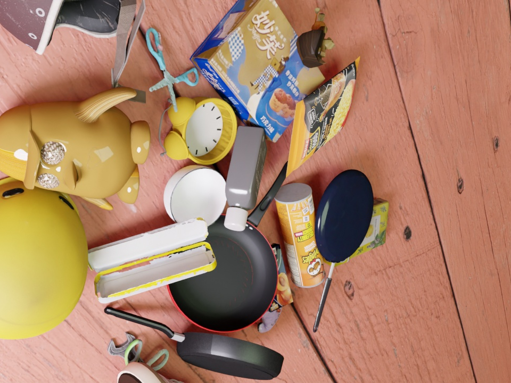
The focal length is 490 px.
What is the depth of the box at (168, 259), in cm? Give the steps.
Edge pixels: (94, 283), (211, 246)
Physical size ≈ 20.3 cm
Size in the image = sqrt((211 - 94)^2 + (283 - 246)^2) = 123 px
Distance = focal length * physical size / size in the image = 490 * 20.3 / 123 = 80.9 cm
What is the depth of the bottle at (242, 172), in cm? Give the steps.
Edge pixels: (254, 126), (233, 230)
Physical size ≈ 18.4 cm
Size in the image = sqrt((254 - 233)^2 + (230 - 126)^2) = 106 px
Distance = focal length * physical size / size in the image = 490 * 18.4 / 106 = 85.1 cm
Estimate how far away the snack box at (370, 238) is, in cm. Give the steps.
Edge pixels: (378, 198), (339, 265)
Physical size ≈ 18.0 cm
Size in the image = sqrt((378 - 339)^2 + (265 - 198)^2) = 78 px
Distance = focal length * physical size / size in the image = 490 * 18.0 / 78 = 113.1 cm
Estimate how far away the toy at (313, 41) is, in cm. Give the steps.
Edge pixels: (324, 13), (299, 56)
Physical size ≈ 8.2 cm
Size in the image = sqrt((324 - 299)^2 + (56 - 13)^2) = 50 px
Distance = focal length * physical size / size in the image = 490 * 8.2 / 50 = 80.4 cm
